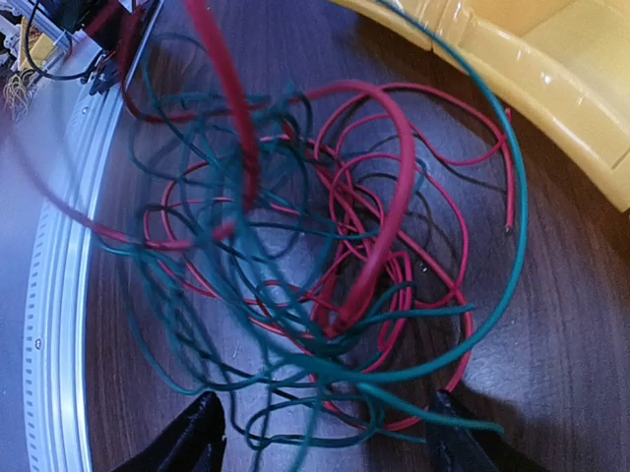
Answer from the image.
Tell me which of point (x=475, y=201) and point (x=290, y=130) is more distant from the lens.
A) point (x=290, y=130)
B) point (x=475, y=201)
A
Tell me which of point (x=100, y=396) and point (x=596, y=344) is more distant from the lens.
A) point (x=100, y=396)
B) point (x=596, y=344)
A
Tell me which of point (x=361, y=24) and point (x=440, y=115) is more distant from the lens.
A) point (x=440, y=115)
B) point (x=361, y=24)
B
